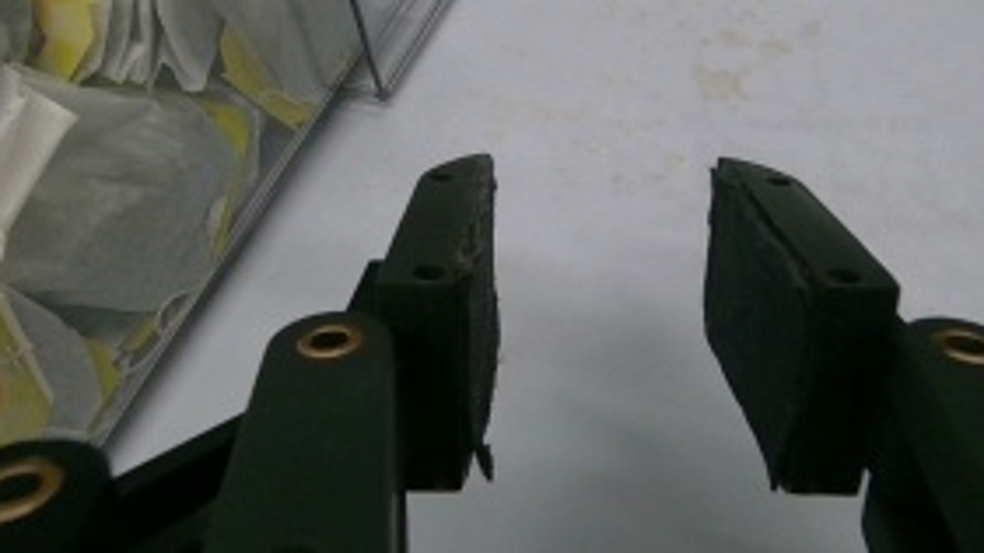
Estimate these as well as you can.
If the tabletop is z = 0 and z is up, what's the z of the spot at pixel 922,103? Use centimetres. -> About 0.0 centimetres.
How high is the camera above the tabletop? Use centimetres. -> About 12.5 centimetres.
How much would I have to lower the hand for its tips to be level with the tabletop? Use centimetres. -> About 3.2 centimetres.
